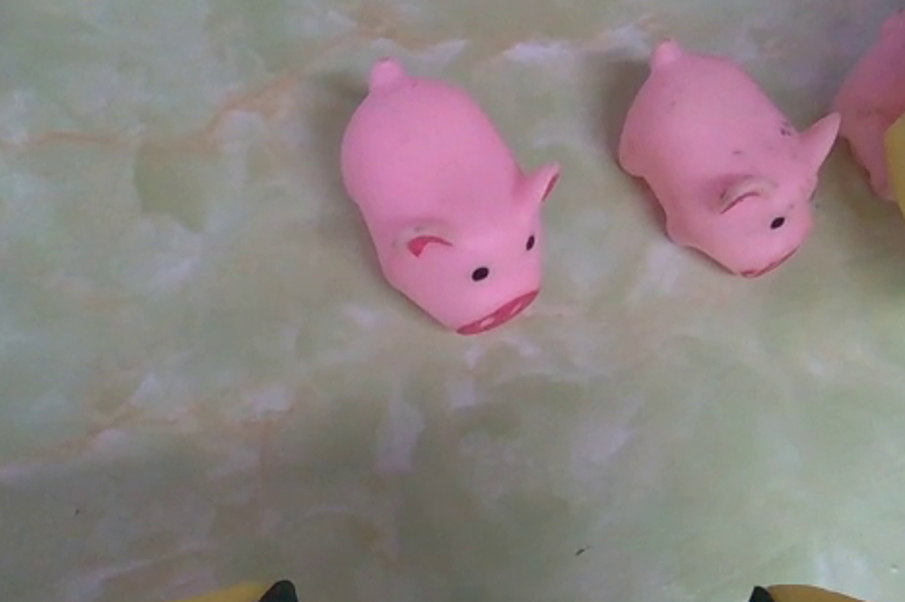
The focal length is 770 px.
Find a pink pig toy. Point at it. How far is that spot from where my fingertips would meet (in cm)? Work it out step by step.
Where the fingertips would meet: at (523, 574), depth ≈ 9.5 cm
Pink pig toy: at (439, 189), depth ≈ 13.0 cm
Ahead = object depth - fingertip depth = 13.0 - 9.5 = 3.5 cm
Right of the fingertips ≈ -1.4 cm
Down from the fingertips ≈ -5.5 cm
Straight-line distance = sqrt(ahead^2 + right^2 + down^2) = sqrt(3.5^2 + (-1.4)^2 + (-5.5)^2) = 6.7 cm
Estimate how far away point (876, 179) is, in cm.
18.1
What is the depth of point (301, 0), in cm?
16.3
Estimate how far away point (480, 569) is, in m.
0.14
